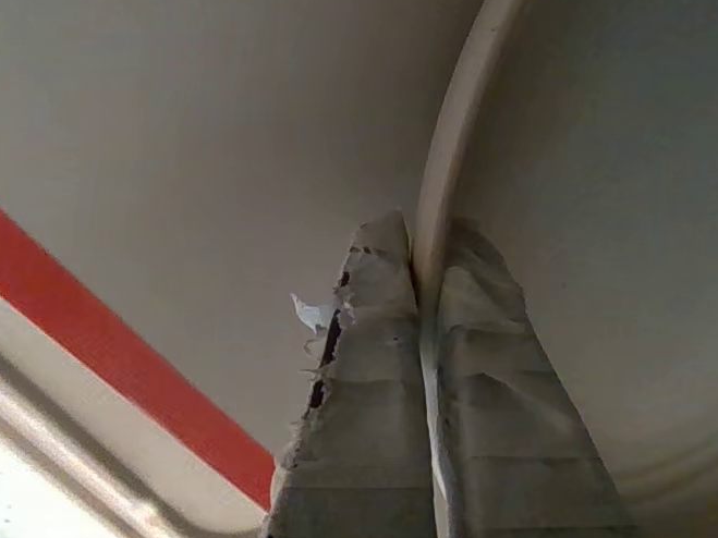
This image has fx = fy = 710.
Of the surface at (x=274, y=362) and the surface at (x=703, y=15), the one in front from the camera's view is the surface at (x=703, y=15).
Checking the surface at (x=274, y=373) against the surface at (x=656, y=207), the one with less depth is the surface at (x=656, y=207).
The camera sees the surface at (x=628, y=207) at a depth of 19.8 centimeters.
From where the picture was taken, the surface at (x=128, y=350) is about 23.1 centimeters away.
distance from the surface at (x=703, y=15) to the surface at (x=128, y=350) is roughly 19.4 centimeters
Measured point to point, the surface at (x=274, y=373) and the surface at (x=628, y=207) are 13.1 centimeters apart.
